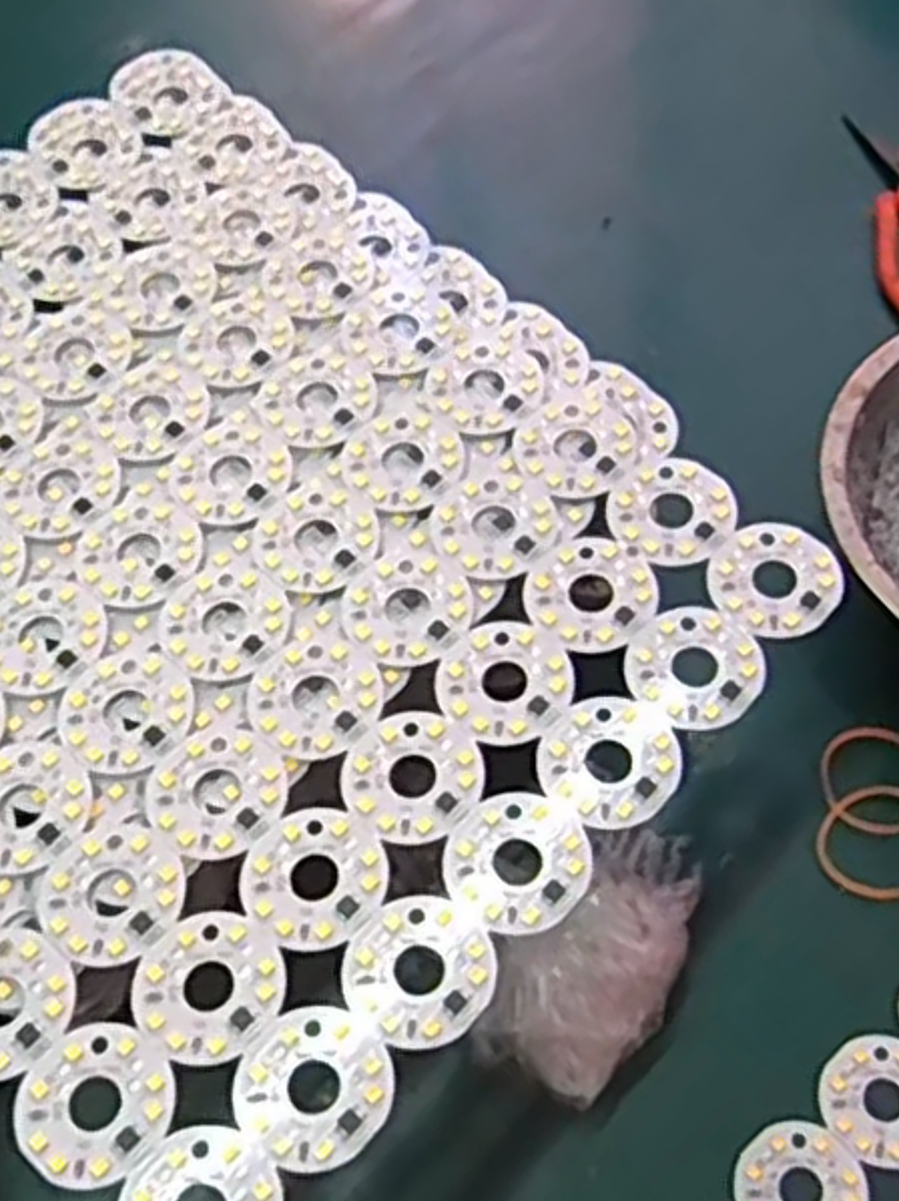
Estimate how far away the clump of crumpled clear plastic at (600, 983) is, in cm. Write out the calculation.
Opposite edges: (679, 843), (491, 1057)
Physical size ≈ 7.2 cm
Size in pixels = sqrt((679 - 491)^2 + (1057 - 843)^2) = 285 px
Focal length ≈ 1260 px
Depth = focal length * physical size / size in pixels = 1260 * 7.2 / 285 = 31.8 cm
